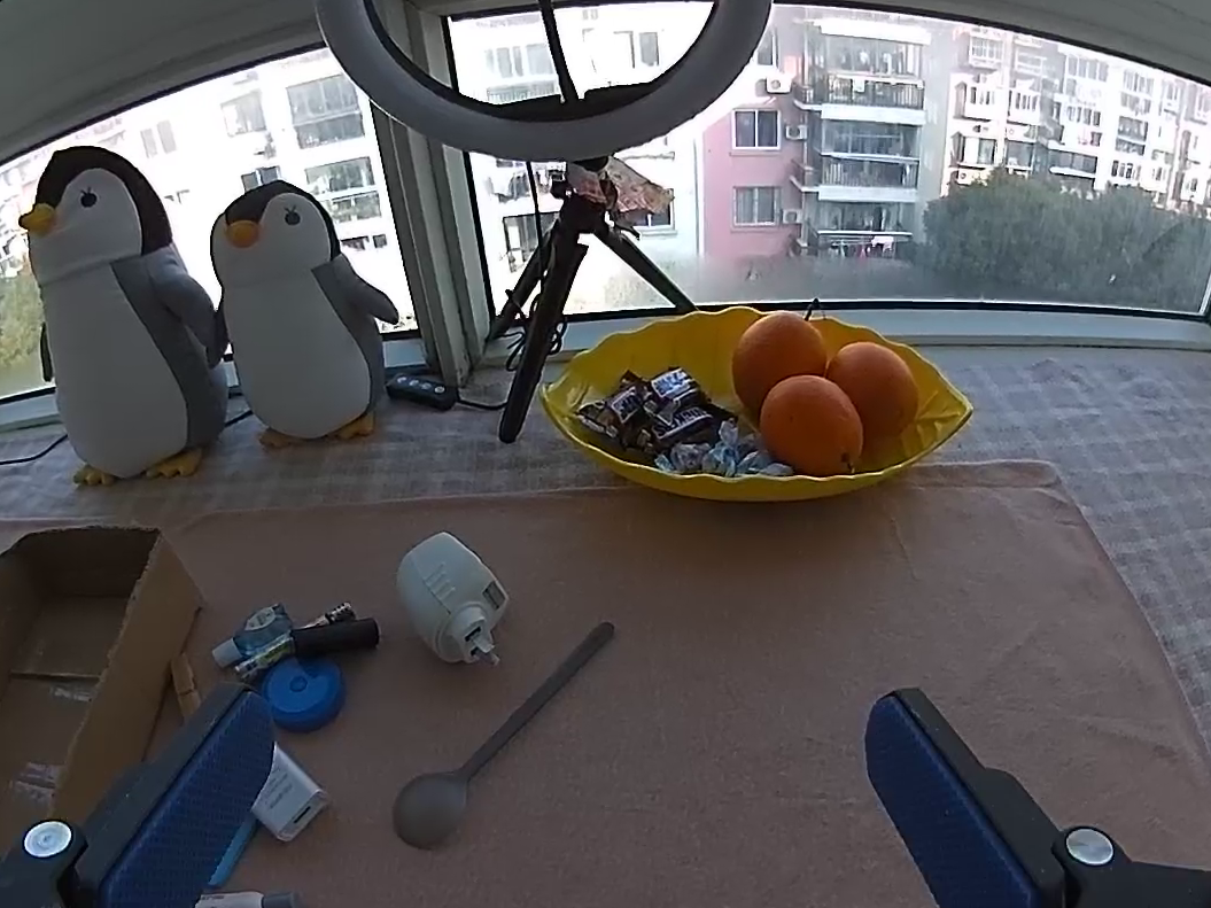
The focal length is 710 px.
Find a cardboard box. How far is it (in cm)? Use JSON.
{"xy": [44, 690], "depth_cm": 37.6}
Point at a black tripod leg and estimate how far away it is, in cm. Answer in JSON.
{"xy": [566, 249], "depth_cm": 48.2}
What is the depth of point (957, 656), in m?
0.346
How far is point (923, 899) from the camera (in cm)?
24.9
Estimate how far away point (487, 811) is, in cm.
31.6
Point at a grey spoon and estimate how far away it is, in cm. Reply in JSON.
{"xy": [433, 804], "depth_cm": 31.8}
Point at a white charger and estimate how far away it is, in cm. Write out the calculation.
Location: (451, 597)
Opposite edges: (419, 633), (492, 574)
Span in pixels = sqrt((492 - 419)^2 + (633 - 574)^2) = 94 px
Real span: about 5.0 cm
Depth = focal length * real span / span in pixels = 710 * 5.0 / 94 = 37.8 cm
